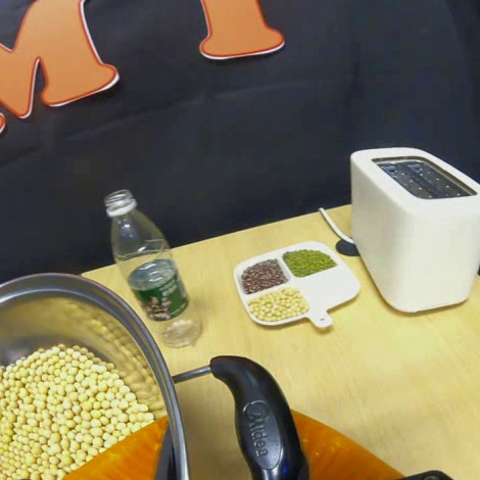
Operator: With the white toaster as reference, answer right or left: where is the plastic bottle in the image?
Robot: left
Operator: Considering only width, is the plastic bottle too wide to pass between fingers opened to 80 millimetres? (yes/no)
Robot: No.
